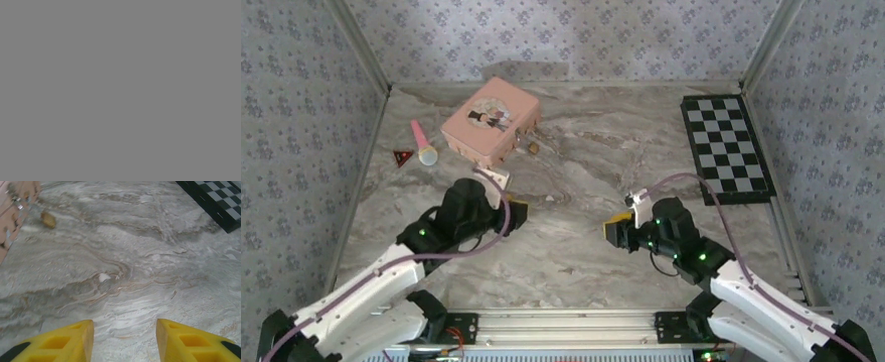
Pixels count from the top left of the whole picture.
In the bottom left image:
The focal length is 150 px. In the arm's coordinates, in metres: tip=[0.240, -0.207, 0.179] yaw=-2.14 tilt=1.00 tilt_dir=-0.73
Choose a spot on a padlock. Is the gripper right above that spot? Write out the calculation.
Padlock: at (47, 218)
Going straight down, the gripper lands at: (98, 345)
Offset right in the image: about -0.124 m
Offset up in the image: about 0.220 m
Image right, in the arm's axes = (cos(yaw), sin(yaw)) = (cos(-2.14), sin(-2.14)) = (-0.539, -0.842)
Image up, in the arm's axes = (-sin(yaw), cos(yaw)) = (0.842, -0.539)
Move = offset right * image right + offset up * image up = -0.124 * (-0.539, -0.842) + 0.220 * (0.842, -0.539) = (0.252, -0.014) m
Target = tip + move = (0.240, -0.207) + (0.252, -0.014) = (0.492, -0.221) m
Distance to move = sqrt(0.252^2 + (-0.014)^2) = 0.252 m
Lined up (within 0.02 m)? 0.252 >= 0.02, so no
